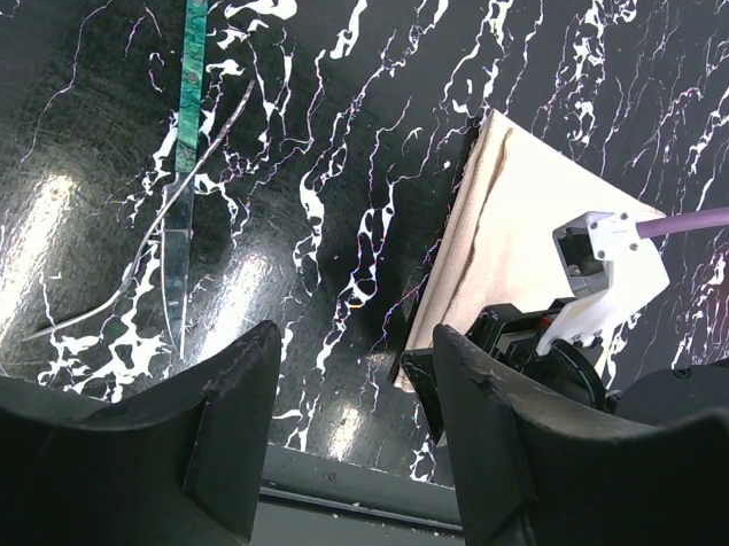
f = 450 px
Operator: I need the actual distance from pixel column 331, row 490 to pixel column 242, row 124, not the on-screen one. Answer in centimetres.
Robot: It's about 29.0 centimetres.
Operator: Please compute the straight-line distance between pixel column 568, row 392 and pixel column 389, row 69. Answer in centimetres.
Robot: ~25.7 centimetres
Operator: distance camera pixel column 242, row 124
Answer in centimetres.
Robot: 29.7 centimetres or so.
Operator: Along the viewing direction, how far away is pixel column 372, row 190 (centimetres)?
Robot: Roughly 34.4 centimetres from the viewpoint.
